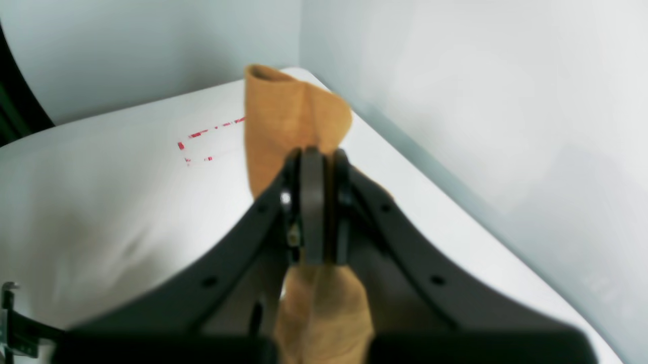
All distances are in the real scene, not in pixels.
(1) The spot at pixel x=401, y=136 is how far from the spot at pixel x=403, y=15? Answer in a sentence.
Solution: A string stretched from the spot at pixel x=403, y=15 to the spot at pixel x=401, y=136 would measure 263mm.
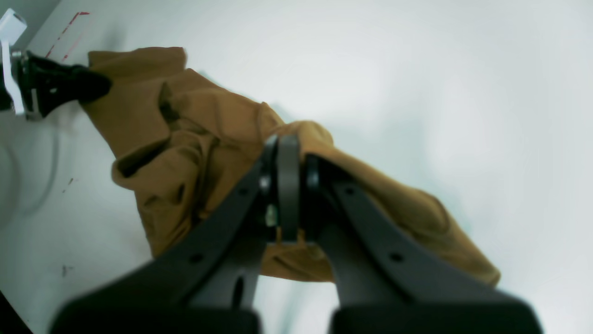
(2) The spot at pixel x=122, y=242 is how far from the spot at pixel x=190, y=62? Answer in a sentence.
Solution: A string stretched from the spot at pixel x=190, y=62 to the spot at pixel x=122, y=242 would measure 282mm.
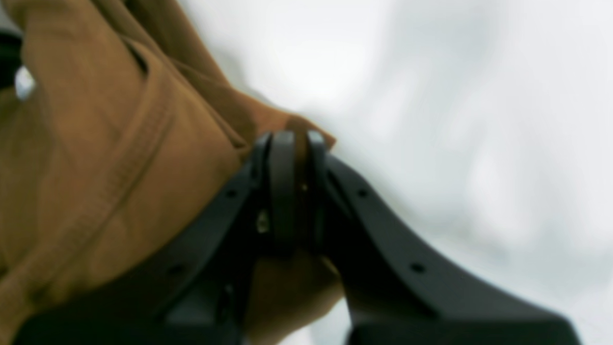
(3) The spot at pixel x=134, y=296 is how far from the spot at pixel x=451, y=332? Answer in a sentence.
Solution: A string stretched from the spot at pixel x=451, y=332 to the spot at pixel x=134, y=296 would measure 52mm.
